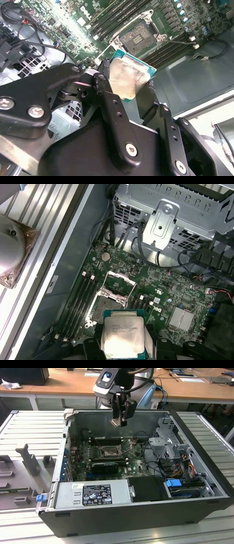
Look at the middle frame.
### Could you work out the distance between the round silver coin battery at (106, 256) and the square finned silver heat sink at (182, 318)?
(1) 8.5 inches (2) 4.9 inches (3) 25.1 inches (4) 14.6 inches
1

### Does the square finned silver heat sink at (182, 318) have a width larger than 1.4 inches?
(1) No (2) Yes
2

